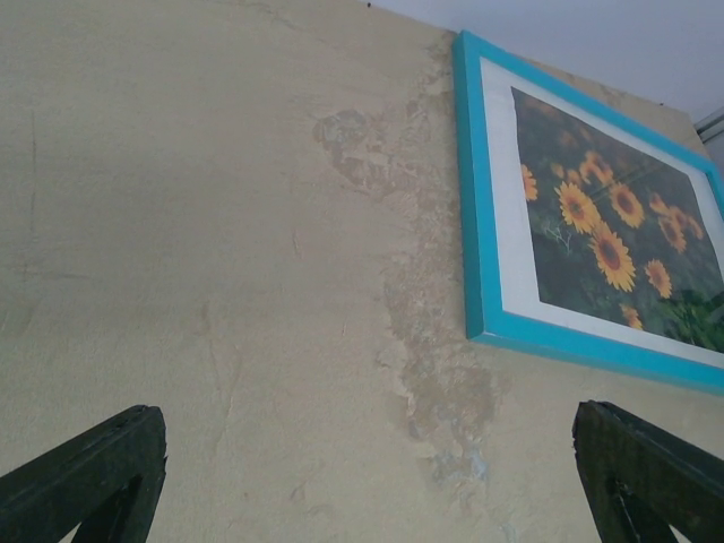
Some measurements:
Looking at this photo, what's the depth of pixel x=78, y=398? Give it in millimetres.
211 millimeters.
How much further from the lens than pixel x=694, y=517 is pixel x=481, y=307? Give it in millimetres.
262 millimeters.
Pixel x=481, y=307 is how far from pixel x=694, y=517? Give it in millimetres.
265 millimeters.
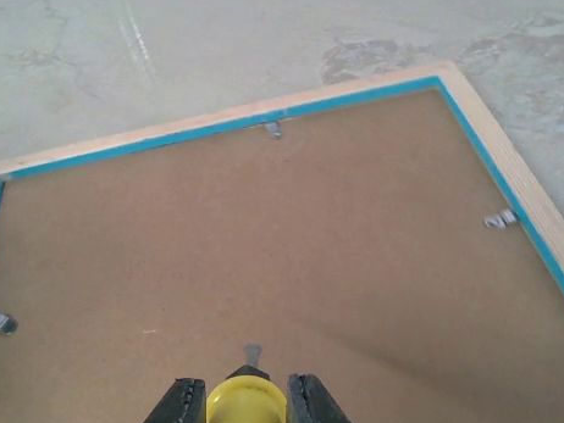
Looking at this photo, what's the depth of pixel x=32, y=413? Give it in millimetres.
220 millimeters.
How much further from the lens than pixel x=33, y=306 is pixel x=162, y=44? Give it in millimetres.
167 millimeters.
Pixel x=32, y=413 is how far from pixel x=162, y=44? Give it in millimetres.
329 millimeters.
